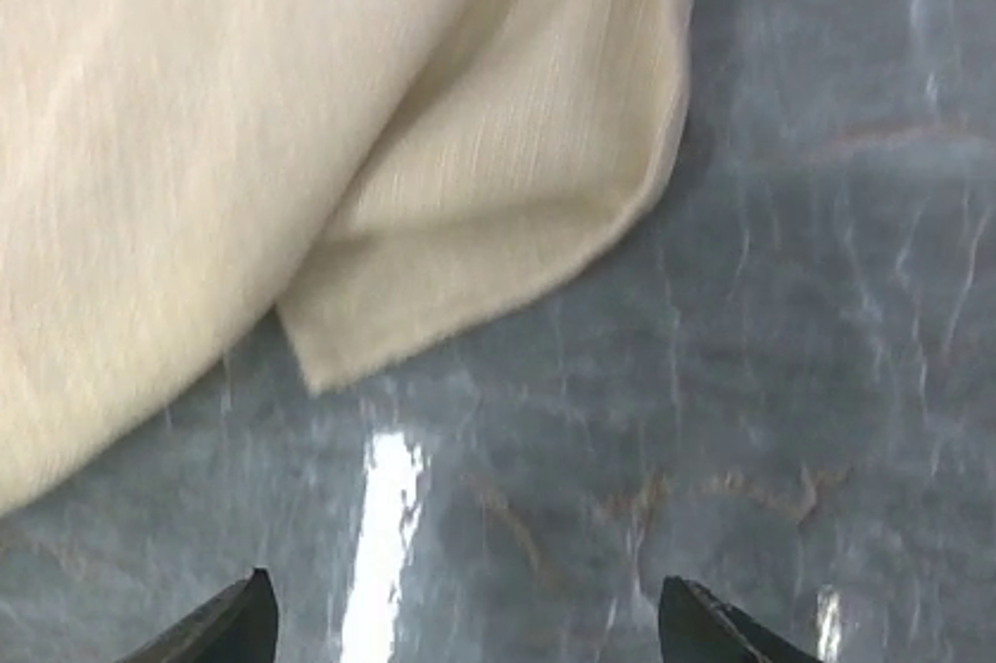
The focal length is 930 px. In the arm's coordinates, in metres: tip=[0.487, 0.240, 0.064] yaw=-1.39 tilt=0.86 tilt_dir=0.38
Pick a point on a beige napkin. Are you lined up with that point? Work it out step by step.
Beige napkin: pixel (46, 143)
Where the gripper would land if lowered straight down: (518, 565)
Error right in the image ≈ -0.092 m
Error up in the image ≈ 0.087 m
Image right, in the arm's axes = (cos(yaw), sin(yaw)) = (cos(-1.39), sin(-1.39)) = (0.180, -0.984)
Image up, in the arm's axes = (-sin(yaw), cos(yaw)) = (0.984, 0.180)
Move = error right · image right + error up · image up = -0.092 · (0.180, -0.984) + 0.087 · (0.984, 0.180) = (0.069, 0.106) m
Goal = tip + move = (0.487, 0.240) + (0.069, 0.106) = (0.556, 0.346) m
Distance to move = √(0.069² + 0.106²) = 0.126 m
Lined up (within 0.02 m)? 0.126 ≥ 0.02, so no
